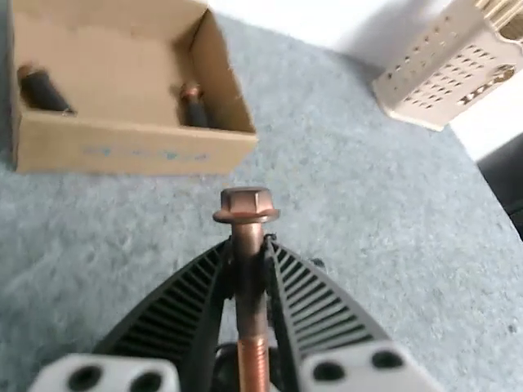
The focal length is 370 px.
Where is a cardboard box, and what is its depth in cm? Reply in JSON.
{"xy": [117, 56], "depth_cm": 31.7}
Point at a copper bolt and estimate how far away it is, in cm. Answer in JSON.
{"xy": [248, 207], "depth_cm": 11.2}
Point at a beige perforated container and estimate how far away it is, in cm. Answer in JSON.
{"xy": [467, 53], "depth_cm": 45.2}
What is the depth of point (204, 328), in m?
0.091
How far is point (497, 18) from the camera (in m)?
0.463
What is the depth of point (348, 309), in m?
0.092
